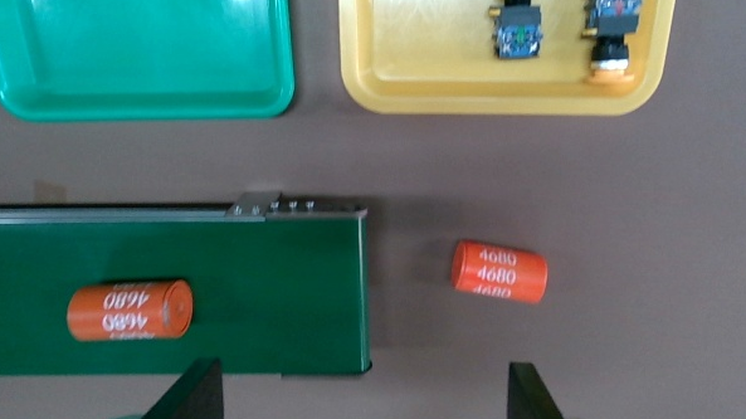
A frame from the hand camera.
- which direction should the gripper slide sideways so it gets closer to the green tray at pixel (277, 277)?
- Left.
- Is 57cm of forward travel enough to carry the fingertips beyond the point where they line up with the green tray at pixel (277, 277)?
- Yes.
